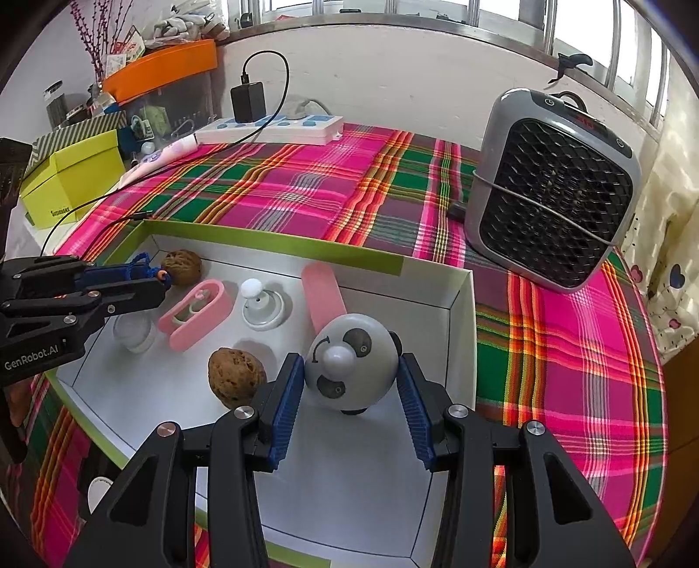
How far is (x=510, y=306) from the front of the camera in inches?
6.34

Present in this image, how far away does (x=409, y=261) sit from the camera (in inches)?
5.41

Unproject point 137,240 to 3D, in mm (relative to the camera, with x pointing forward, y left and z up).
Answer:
(164, 168, 42)

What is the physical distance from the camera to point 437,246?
0.194 meters

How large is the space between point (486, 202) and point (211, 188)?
10.60 inches

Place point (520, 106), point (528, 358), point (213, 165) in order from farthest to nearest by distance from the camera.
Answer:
point (213, 165), point (528, 358), point (520, 106)

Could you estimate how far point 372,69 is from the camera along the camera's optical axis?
35.3 cm

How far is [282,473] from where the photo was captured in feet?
0.329

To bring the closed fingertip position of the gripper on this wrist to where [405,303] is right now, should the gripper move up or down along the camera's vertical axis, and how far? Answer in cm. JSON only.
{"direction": "up", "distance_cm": 3.0}

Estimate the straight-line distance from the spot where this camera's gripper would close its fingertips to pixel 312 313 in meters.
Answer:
0.032

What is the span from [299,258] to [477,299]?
0.118m

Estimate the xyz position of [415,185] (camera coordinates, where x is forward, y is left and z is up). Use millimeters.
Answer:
(255, -70, 110)

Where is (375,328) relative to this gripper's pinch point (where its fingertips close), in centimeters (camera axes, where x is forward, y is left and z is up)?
(-1.3, -1.1, 2.1)

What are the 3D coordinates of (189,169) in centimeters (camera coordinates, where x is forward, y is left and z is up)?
(29.8, 22.0, 17.1)

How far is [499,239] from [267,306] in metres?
0.155

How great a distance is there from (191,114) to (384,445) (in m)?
0.647

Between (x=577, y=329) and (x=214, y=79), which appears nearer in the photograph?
(x=577, y=329)

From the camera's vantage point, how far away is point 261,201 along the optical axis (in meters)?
0.231

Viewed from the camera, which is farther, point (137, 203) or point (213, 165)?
point (213, 165)

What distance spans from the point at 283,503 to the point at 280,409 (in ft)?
0.190

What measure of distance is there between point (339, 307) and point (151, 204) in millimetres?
281

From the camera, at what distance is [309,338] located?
0.475ft

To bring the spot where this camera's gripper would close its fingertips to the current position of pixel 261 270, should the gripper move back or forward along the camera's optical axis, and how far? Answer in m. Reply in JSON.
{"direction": "forward", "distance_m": 0.045}

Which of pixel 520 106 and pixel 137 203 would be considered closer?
pixel 520 106

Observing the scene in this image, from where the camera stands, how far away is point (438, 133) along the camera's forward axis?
1.331 feet

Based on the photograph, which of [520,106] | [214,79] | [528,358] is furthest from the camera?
[214,79]

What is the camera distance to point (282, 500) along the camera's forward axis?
92 mm
